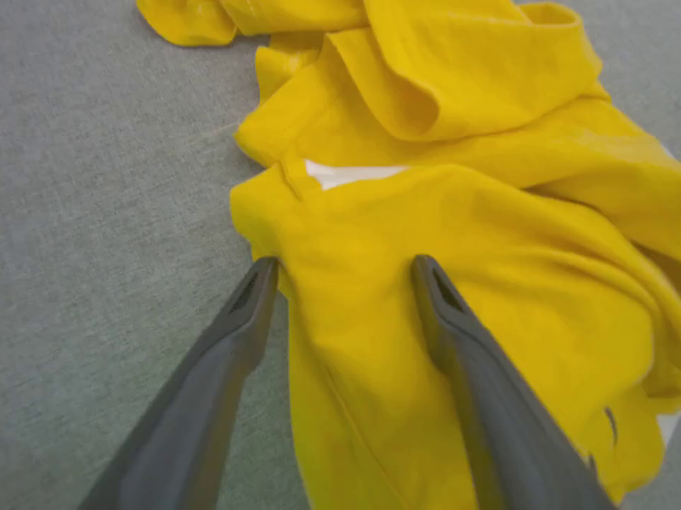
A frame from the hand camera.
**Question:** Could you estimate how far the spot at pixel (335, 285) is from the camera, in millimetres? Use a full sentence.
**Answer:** The camera is separated from the spot at pixel (335, 285) by 99 mm.

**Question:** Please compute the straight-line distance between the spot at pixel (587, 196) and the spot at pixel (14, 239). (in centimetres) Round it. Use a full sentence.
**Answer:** A string stretched from the spot at pixel (587, 196) to the spot at pixel (14, 239) would measure 19 cm.

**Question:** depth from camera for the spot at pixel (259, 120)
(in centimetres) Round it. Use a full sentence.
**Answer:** Seen from the camera, the spot at pixel (259, 120) lies at a depth of 12 cm.

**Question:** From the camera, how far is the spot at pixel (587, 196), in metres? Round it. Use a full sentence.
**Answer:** Looking through the camera, the spot at pixel (587, 196) is about 0.11 m away.

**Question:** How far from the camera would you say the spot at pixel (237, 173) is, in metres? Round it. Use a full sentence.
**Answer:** The depth of the spot at pixel (237, 173) is 0.13 m.

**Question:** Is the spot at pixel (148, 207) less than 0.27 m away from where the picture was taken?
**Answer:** yes

